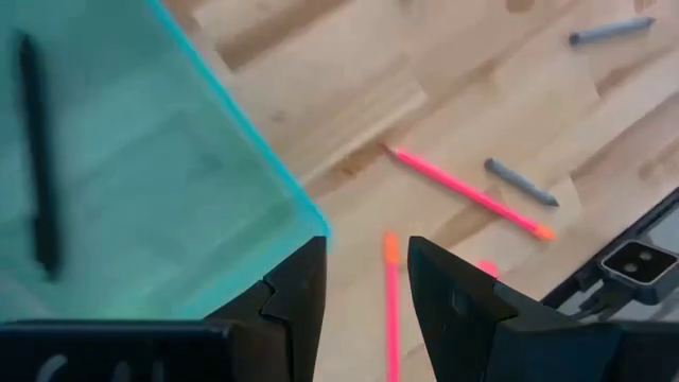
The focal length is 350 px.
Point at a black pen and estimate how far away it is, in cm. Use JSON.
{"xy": [38, 159], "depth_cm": 20.2}
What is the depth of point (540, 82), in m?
0.29
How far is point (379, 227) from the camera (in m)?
0.27
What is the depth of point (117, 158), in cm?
21.5
